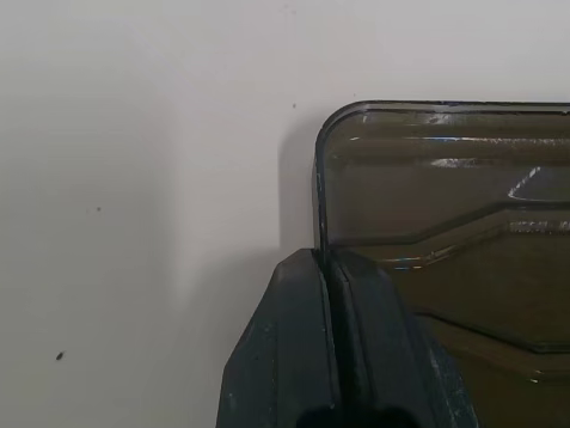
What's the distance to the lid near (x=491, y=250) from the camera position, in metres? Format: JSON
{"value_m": 0.108}
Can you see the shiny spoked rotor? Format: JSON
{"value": false}
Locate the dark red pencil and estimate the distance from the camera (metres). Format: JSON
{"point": null, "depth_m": null}
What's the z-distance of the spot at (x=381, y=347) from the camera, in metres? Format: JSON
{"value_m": 0.064}
